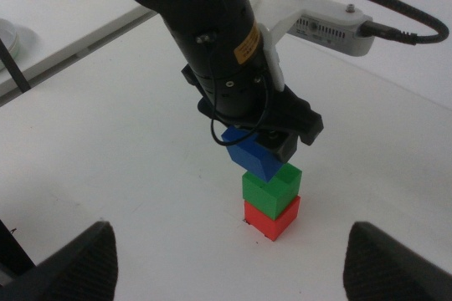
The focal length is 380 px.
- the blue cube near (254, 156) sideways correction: Right by 34 millimeters
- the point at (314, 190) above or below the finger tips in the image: Above
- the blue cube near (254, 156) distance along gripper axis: 238 millimeters
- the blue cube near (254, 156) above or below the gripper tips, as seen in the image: Above
